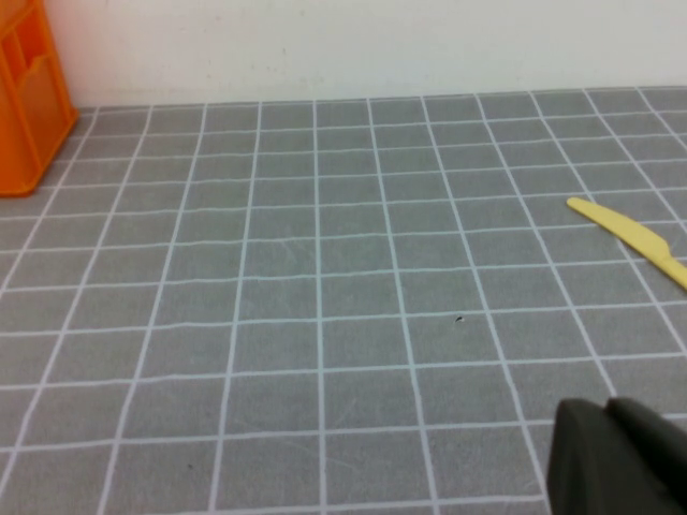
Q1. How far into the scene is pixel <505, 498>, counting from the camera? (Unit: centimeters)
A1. 28.2 centimeters

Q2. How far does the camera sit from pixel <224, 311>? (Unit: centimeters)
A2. 37.8 centimeters

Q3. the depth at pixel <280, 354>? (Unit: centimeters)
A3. 35.1 centimeters

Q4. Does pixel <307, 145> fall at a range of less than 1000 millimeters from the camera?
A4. Yep

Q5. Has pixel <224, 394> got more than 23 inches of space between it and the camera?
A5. Nope

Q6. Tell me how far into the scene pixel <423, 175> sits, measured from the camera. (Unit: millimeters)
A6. 484 millimeters

